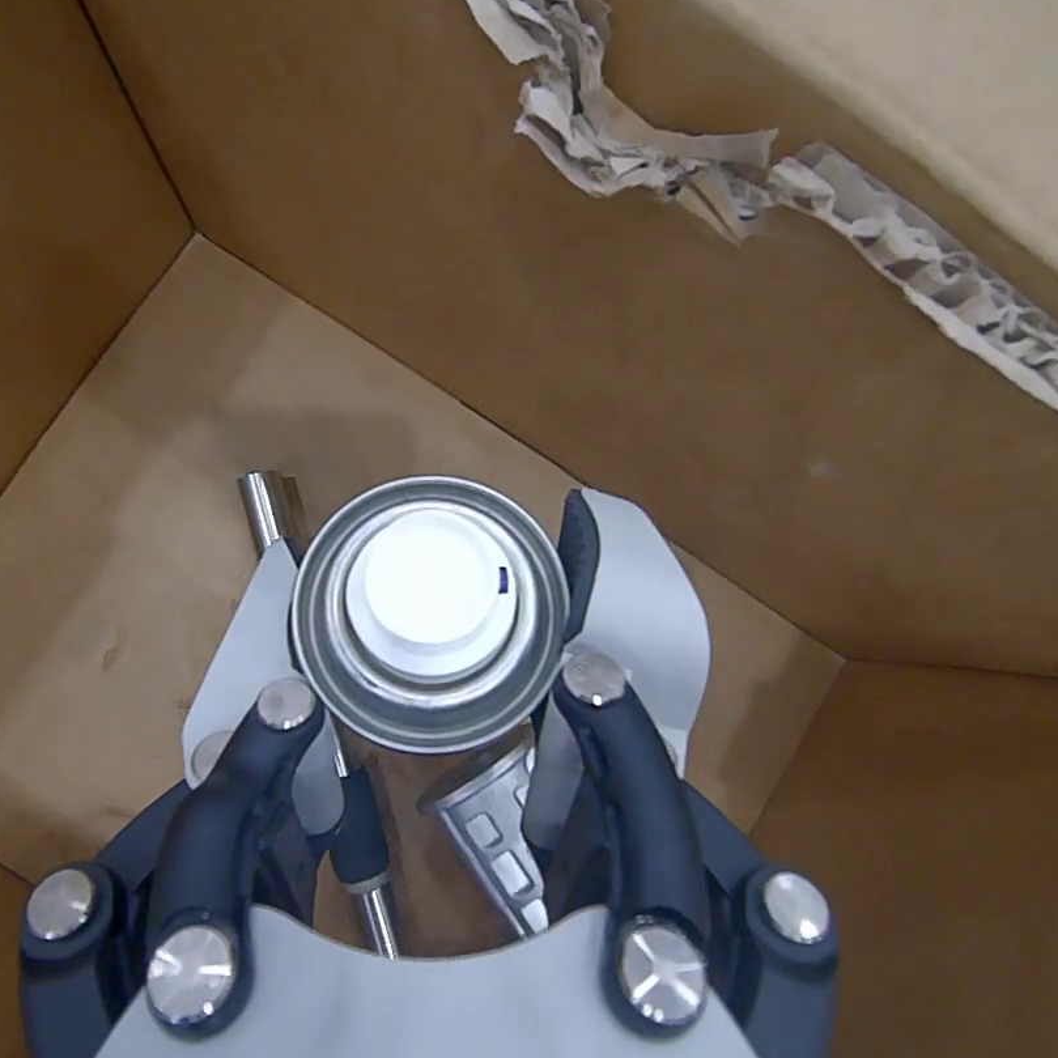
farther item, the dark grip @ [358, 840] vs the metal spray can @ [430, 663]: the dark grip
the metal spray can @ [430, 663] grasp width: 4.4 centimetres
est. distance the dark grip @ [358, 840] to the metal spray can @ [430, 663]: 12.1 centimetres
